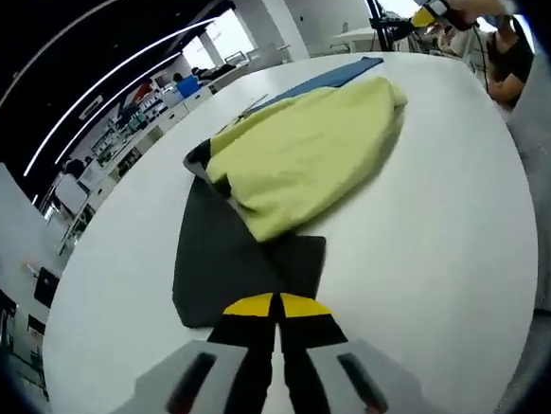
[request] How far is the garment near x=303, y=158 from me, looking through this camera?
[reply] 22.5 centimeters
[request] Tell me the distance between the camera and pixel x=350, y=182.
[reply] 17.1 centimeters
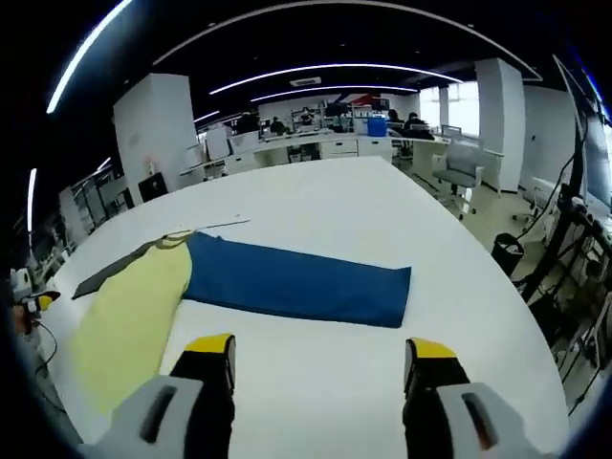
[request] How far is the blue sleeve near x=296, y=279 from me, looking through this camera?
[reply] 26.4 centimeters
[request] Tell me the distance between the camera and pixel x=283, y=218.
[reply] 42.2 centimeters
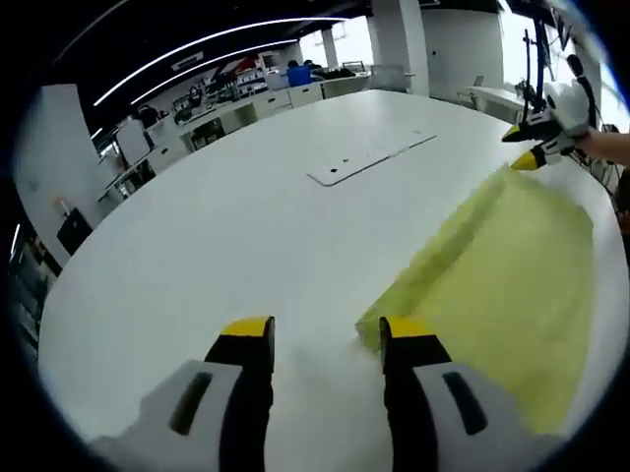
[request] How far is the white worktop near x=236, y=216 from me, looking through this camera?
[reply] 27.5 centimeters
[request] Tell me the distance between the camera and pixel x=231, y=224.
[reply] 26.4 centimeters
